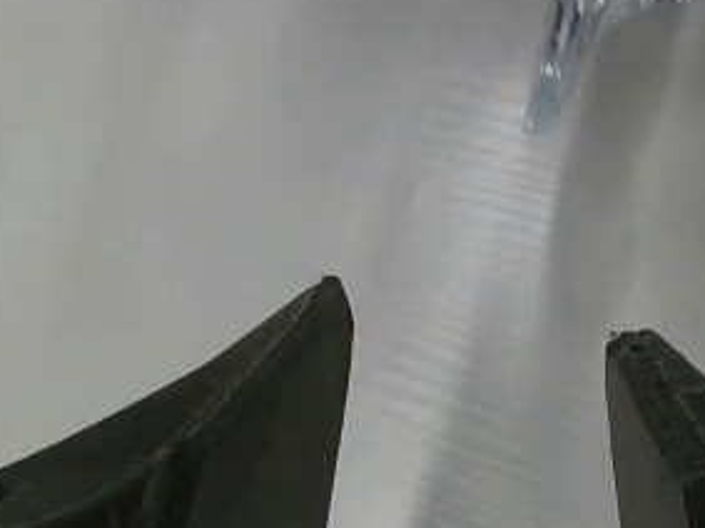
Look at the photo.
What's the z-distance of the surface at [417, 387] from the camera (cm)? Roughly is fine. Approximately 24 centimetres.
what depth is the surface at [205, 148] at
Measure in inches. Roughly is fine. Approximately 10 inches.
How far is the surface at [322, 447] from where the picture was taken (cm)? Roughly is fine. Approximately 14 centimetres.
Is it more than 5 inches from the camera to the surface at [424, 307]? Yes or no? Yes.
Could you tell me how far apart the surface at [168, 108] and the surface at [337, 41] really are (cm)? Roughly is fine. Approximately 5 centimetres.
